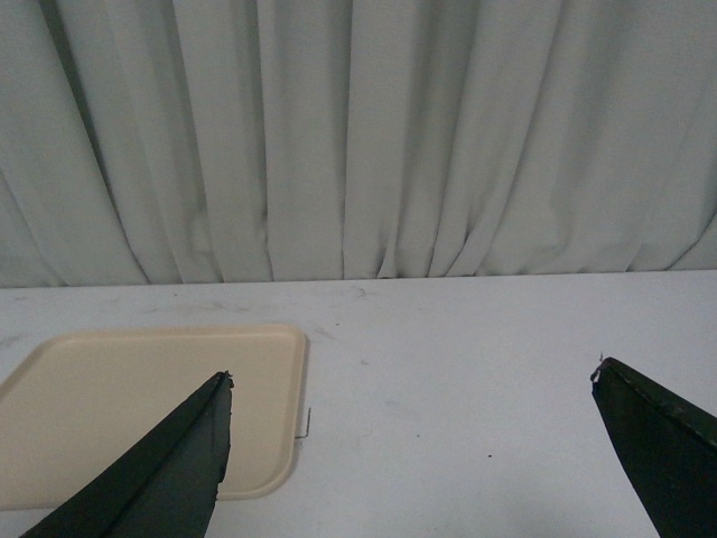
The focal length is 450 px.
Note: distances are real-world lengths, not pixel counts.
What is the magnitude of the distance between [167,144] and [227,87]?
0.323 ft

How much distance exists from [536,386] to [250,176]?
0.400m

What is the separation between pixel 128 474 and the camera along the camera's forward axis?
69 mm

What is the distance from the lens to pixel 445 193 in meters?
0.561

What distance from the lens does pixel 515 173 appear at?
1.812 ft

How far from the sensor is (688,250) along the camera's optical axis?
2.096 ft

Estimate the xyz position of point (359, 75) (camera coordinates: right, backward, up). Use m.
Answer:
(0.000, -0.466, 0.208)

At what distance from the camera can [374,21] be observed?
43.8 centimetres

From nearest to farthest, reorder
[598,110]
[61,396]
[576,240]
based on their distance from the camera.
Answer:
[61,396] → [598,110] → [576,240]

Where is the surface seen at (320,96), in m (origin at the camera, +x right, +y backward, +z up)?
(-0.042, -0.487, 0.194)

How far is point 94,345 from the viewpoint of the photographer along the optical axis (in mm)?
523

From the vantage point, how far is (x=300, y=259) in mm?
621

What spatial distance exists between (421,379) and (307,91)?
1.095 feet

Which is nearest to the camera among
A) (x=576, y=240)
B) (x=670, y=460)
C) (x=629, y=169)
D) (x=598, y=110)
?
(x=670, y=460)

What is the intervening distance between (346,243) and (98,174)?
316mm

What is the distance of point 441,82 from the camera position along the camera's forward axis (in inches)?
19.47

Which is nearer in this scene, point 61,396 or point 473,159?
point 61,396

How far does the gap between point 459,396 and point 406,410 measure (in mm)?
60

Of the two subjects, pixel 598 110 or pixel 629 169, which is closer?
pixel 598 110

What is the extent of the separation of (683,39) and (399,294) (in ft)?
1.392

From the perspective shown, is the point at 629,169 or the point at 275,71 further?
the point at 629,169

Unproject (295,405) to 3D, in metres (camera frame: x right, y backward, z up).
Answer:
(-0.062, -0.435, -0.128)

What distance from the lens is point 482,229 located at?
23.22 inches
